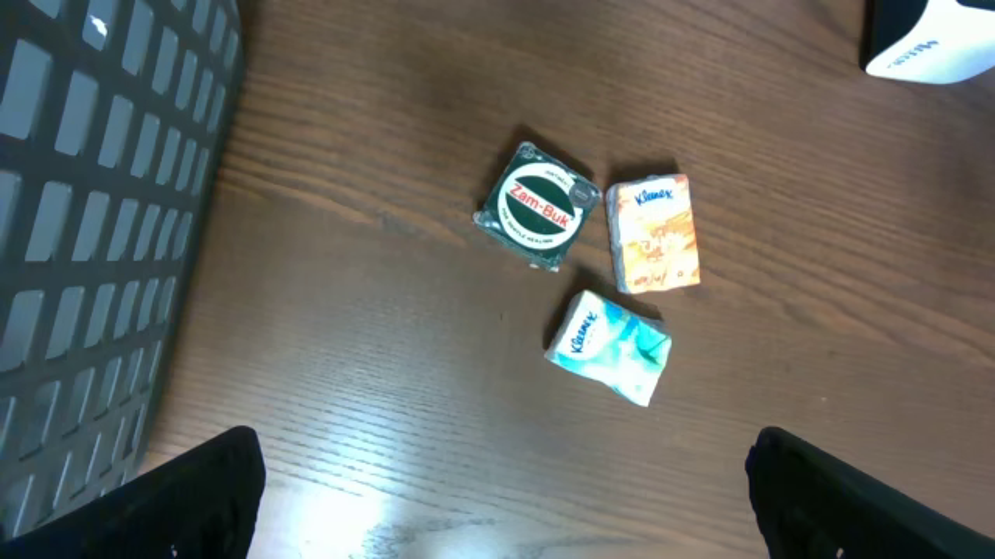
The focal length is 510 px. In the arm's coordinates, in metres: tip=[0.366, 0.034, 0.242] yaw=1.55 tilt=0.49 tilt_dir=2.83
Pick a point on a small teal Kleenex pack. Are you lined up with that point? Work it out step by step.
Small teal Kleenex pack: at (610, 347)
Where the gripper would land: (442, 336)
Gap right in the picture ≈ 0.104 m
Gap up in the picture ≈ -0.005 m
Picture right, in the arm's axes = (cos(yaw), sin(yaw)) = (cos(1.55), sin(1.55)) = (0.021, 1.000)
Picture up, in the arm's axes = (-sin(yaw), cos(yaw)) = (-1.000, 0.021)
Move = gap right * picture right + gap up * picture up = 0.104 * (0.021, 1.000) + (-0.005) * (-1.000, 0.021) = (0.007, 0.104) m
New position = tip + move = (0.366, 0.034) + (0.007, 0.104) = (0.373, 0.138) m
Distance to move = sqrt(0.007^2 + 0.104^2) = 0.104 m
Lined up (within 0.02 m)? 0.104 >= 0.02, so no
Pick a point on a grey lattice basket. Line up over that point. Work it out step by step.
Grey lattice basket: at (122, 67)
Where the gripper would land: (442, 336)
Gap right in the picture ≈ -0.121 m
Gap up in the picture ≈ 0.110 m
Picture right, in the arm's axes = (cos(yaw), sin(yaw)) = (cos(1.55), sin(1.55)) = (0.021, 1.000)
Picture up, in the arm's axes = (-sin(yaw), cos(yaw)) = (-1.000, 0.021)
Move = gap right * picture right + gap up * picture up = -0.121 * (0.021, 1.000) + 0.110 * (-1.000, 0.021) = (-0.113, -0.119) m
New position = tip + move = (0.366, 0.034) + (-0.113, -0.119) = (0.253, -0.085) m
Distance to move = sqrt((-0.113)^2 + (-0.119)^2) = 0.164 m
Lined up before the move (within 0.02 m)? 0.164 >= 0.02, so no
